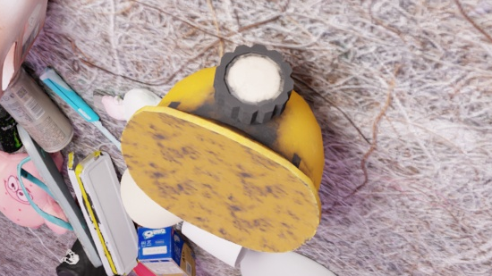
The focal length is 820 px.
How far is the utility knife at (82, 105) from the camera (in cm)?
107.2
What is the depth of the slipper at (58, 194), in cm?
122.3
